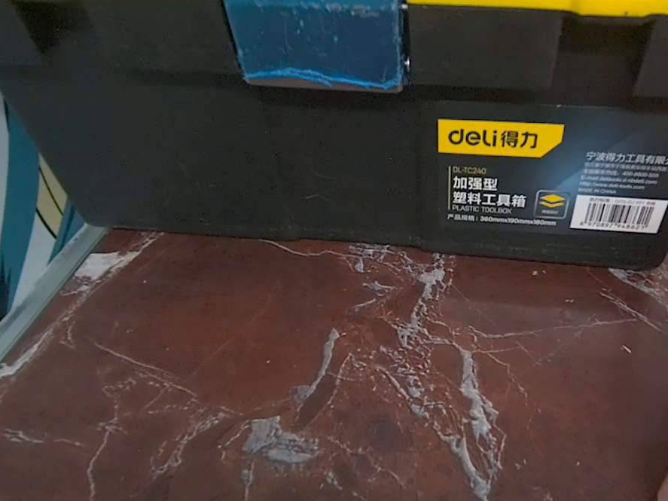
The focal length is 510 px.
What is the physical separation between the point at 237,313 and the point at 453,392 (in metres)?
0.115

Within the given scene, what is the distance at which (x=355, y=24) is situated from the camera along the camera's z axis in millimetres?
186

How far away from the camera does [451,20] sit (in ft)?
0.575

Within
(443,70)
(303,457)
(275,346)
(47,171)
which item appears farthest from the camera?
(47,171)

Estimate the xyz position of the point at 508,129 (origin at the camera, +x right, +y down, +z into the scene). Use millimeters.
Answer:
(76, -49, 208)

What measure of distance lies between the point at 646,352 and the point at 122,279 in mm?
270

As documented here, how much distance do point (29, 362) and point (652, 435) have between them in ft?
0.925

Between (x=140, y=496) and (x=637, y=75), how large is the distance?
0.240 metres

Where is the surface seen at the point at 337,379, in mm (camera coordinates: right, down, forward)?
(3, 55, 231)

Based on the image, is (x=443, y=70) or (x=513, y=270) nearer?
(x=443, y=70)

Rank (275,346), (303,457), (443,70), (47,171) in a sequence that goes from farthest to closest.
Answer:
(47,171)
(275,346)
(303,457)
(443,70)

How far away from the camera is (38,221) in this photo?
14.95 inches

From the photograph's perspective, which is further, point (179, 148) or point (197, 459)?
point (179, 148)

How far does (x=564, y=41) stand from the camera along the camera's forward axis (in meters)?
0.172

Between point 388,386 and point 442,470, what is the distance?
0.043 metres

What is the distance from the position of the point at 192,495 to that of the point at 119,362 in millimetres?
78

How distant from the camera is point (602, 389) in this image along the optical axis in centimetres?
20.5

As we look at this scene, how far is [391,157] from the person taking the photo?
0.771ft

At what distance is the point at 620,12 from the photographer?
0.154m

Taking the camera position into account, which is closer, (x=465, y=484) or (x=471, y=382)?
(x=465, y=484)

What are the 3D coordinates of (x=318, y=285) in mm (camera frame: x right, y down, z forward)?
(-5, 18, 273)

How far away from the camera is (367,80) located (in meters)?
0.198

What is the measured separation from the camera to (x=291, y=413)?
0.223 m
